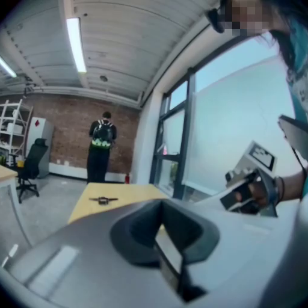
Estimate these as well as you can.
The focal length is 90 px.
Find the depth of the backpack seen at (101, 145). Give it in feet. Roughly is fine. Leave out the unit. 5
the depth at the spot at (119, 176) in feet? Roughly is fine. Leave out the unit. 9
Which is the more distant of the spot at (93, 151) and the spot at (203, 153)? spot at (93, 151)
Quick sanity check: the spot at (123, 112) more than 6.3 feet out from the camera? Yes.
Given 10 feet, is the spot at (147, 148) nearer the camera than that? Yes.
